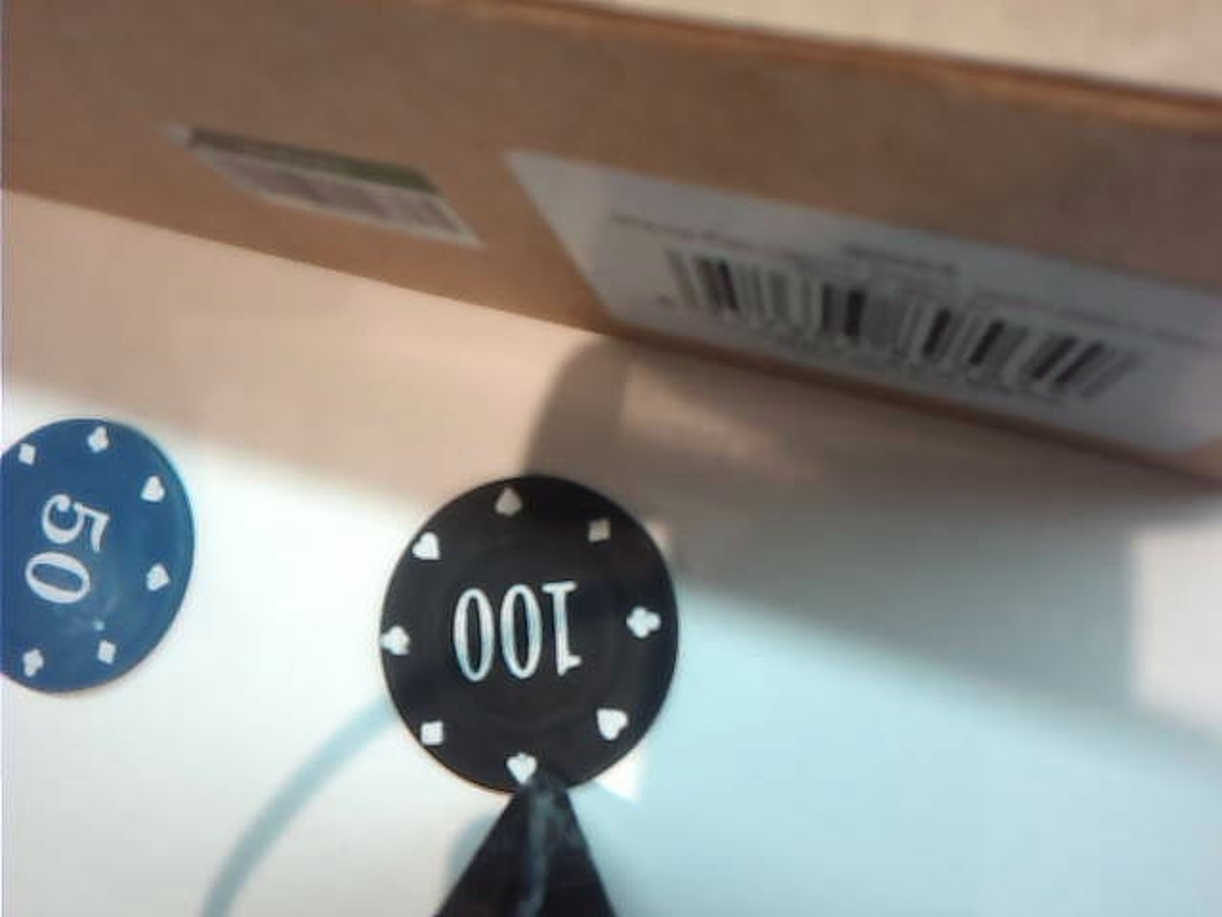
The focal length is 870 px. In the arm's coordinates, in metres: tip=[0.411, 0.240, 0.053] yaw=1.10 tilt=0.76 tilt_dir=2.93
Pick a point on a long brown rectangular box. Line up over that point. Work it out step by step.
Long brown rectangular box: at (982, 239)
Spot straight below the gripper: (568, 777)
Gap right in the picture ≈ 0.040 m
Gap up in the picture ≈ 0.044 m
Picture right, in the arm's axes = (cos(yaw), sin(yaw)) = (cos(1.10), sin(1.10)) = (0.454, 0.891)
Picture up, in the arm's axes = (-sin(yaw), cos(yaw)) = (-0.891, 0.454)
Move = gap right · picture right + gap up · picture up = 0.040 · (0.454, 0.891) + 0.044 · (-0.891, 0.454) = (-0.021, 0.056) m
New position = tip + move = (0.411, 0.240) + (-0.021, 0.056) = (0.390, 0.296) m
Distance to move = √((-0.021)² + 0.056²) = 0.060 m
Already lined up (within 0.02 m)? 0.060 ≥ 0.02, so no
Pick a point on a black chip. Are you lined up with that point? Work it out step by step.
Black chip: at (527, 640)
Spot straight below the gripper: (568, 777)
Gap right in the picture ≈ -0.006 m
Gap up in the picture ≈ 0.016 m
Picture right, in the arm's axes = (cos(yaw), sin(yaw)) = (cos(1.10), sin(1.10)) = (0.454, 0.891)
Picture up, in the arm's axes = (-sin(yaw), cos(yaw)) = (-0.891, 0.454)
Move = gap right · picture right + gap up · picture up = -0.006 · (0.454, 0.891) + 0.016 · (-0.891, 0.454) = (-0.017, 0.002) m
New position = tip + move = (0.411, 0.240) + (-0.017, 0.002) = (0.394, 0.242) m
Distance to move = √((-0.017)² + 0.002²) = 0.017 m
Lined up (within 0.02 m)? 0.017 < 0.02, so yes
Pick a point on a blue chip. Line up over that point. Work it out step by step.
Blue chip: at (100, 535)
Spot straight below the gripper: (568, 777)
Gap right in the picture ≈ -0.070 m
Gap up in the picture ≈ 0.029 m
Picture right, in the arm's axes = (cos(yaw), sin(yaw)) = (cos(1.10), sin(1.10)) = (0.454, 0.891)
Picture up, in the arm's axes = (-sin(yaw), cos(yaw)) = (-0.891, 0.454)
Move = gap right · picture right + gap up · picture up = -0.070 · (0.454, 0.891) + 0.029 · (-0.891, 0.454) = (-0.058, -0.049) m
New position = tip + move = (0.411, 0.240) + (-0.058, -0.049) = (0.353, 0.191) m
Distance to move = √((-0.058)² + (-0.049)²) = 0.076 m
Already lined up (within 0.02 m)? 0.076 ≥ 0.02, so no
